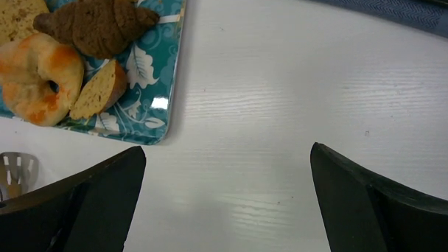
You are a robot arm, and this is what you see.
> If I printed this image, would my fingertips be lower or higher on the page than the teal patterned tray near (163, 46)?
lower
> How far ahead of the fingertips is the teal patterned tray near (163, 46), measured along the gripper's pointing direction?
188mm
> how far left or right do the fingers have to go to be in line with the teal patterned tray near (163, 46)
76mm left
